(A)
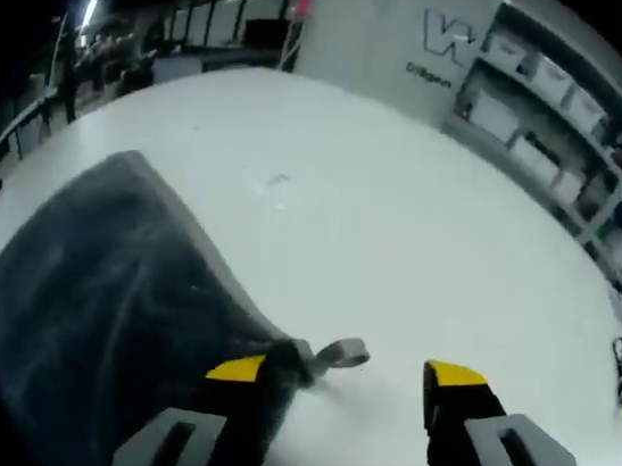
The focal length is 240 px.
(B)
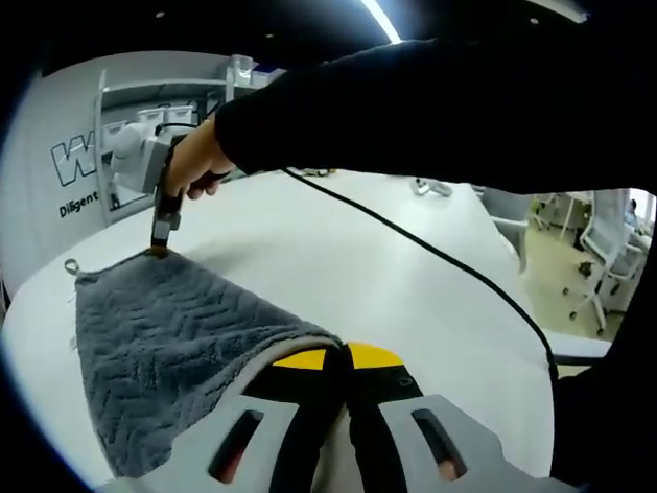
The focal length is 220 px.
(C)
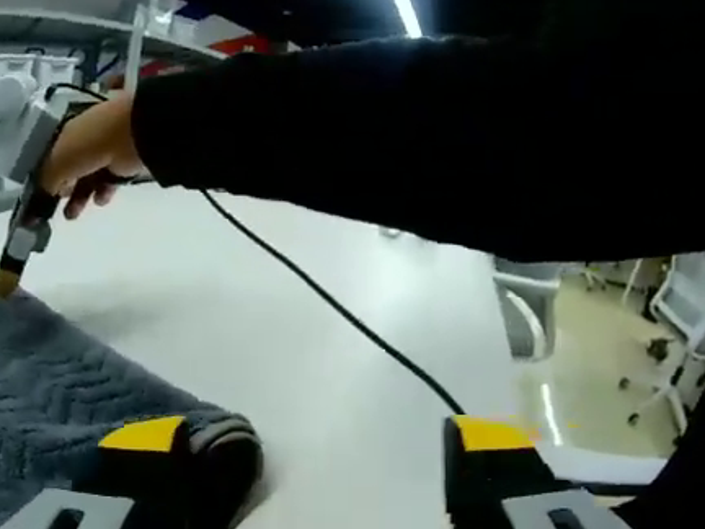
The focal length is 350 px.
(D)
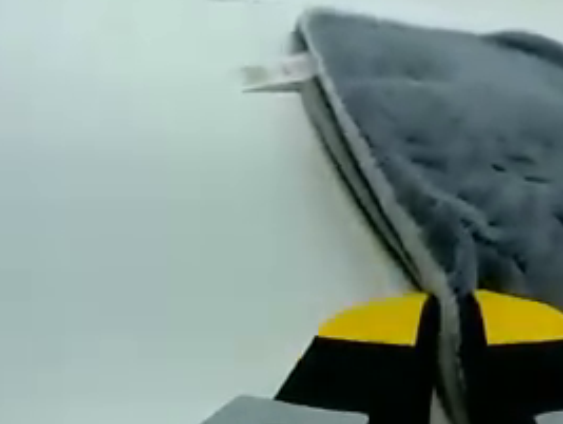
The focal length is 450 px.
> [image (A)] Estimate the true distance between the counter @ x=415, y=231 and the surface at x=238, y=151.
A string stretched from the counter @ x=415, y=231 to the surface at x=238, y=151 would measure 9.1 in.
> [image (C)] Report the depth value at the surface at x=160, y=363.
The surface at x=160, y=363 is at a depth of 8.5 in.
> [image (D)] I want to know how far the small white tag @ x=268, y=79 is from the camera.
The small white tag @ x=268, y=79 is at a depth of 9.6 in.
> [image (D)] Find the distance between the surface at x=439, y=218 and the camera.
The camera sees the surface at x=439, y=218 at a depth of 5.6 in.
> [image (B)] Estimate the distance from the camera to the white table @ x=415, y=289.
The white table @ x=415, y=289 lies at roughly 7.9 in from the camera.
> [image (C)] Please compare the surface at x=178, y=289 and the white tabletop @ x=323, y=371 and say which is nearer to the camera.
Between the white tabletop @ x=323, y=371 and the surface at x=178, y=289, the nearer to the camera turns out to be the white tabletop @ x=323, y=371.
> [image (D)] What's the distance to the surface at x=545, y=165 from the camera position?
The scene depth at the surface at x=545, y=165 is 7.1 in.
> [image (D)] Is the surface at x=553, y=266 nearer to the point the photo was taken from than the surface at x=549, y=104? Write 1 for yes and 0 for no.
1
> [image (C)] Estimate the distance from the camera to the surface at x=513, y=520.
The z-distance from the camera to the surface at x=513, y=520 is 2.0 in.
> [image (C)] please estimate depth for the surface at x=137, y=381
The camera is separated from the surface at x=137, y=381 by 6.2 in.
